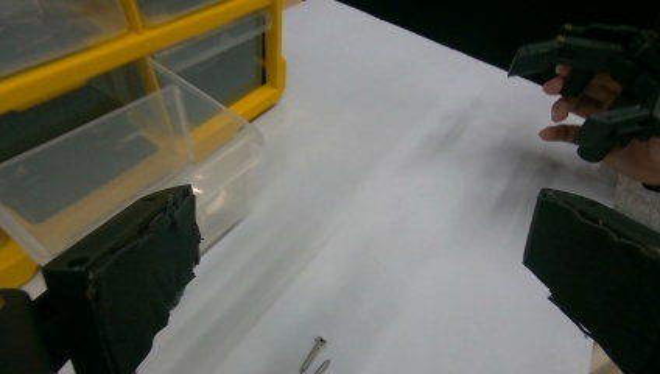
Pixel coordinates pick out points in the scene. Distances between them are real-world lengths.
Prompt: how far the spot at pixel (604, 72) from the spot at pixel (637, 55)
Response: approx. 2 cm

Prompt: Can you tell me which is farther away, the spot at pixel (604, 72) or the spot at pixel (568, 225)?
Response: the spot at pixel (604, 72)

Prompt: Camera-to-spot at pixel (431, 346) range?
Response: approx. 23 cm

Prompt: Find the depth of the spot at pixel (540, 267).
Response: approx. 8 cm

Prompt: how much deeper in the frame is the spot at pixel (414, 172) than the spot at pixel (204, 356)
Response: approx. 12 cm

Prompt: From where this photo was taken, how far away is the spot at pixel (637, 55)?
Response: approx. 26 cm

